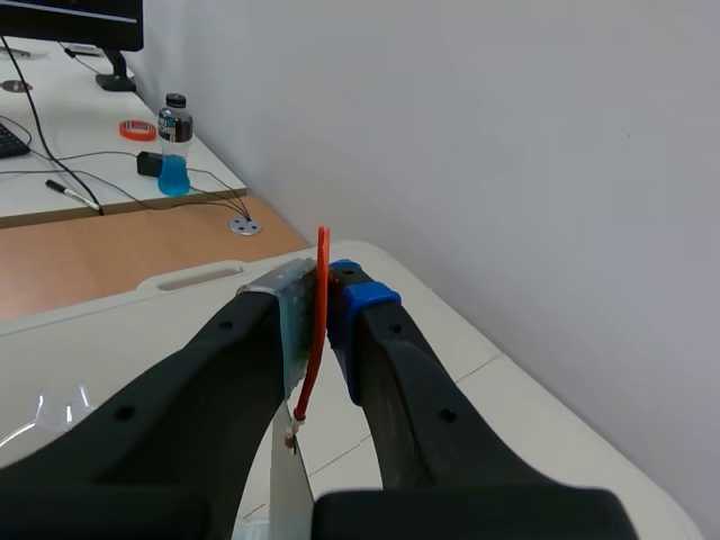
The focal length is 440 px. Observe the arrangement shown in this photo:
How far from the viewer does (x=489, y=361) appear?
547mm

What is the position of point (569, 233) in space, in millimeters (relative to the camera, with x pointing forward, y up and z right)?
(587, 45, 272)

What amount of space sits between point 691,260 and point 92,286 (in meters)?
0.882

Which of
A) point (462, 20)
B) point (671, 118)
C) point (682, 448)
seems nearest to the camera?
point (671, 118)

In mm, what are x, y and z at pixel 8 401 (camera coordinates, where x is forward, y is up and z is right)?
(350, -108, -289)

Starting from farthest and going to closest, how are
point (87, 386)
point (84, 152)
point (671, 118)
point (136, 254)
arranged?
point (84, 152)
point (136, 254)
point (671, 118)
point (87, 386)

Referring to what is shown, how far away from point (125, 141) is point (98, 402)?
98.0 centimetres

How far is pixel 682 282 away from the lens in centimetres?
50.5

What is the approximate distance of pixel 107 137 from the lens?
44.64 inches

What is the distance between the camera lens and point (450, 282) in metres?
0.754

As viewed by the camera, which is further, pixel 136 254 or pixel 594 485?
pixel 136 254

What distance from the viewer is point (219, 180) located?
1117 millimetres

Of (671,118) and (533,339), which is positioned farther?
(533,339)

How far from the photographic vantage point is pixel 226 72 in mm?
1105

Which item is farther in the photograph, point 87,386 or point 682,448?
point 682,448

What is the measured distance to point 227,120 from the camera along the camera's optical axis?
115.2 centimetres

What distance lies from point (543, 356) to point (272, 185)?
0.726 meters

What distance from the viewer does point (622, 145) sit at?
1.694ft

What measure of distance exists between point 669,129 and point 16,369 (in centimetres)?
68.7

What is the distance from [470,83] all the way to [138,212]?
28.66 inches

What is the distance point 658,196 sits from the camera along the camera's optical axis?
1.646ft

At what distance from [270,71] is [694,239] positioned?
0.857 m

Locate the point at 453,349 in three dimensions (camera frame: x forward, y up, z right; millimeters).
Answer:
(547, -102, 108)
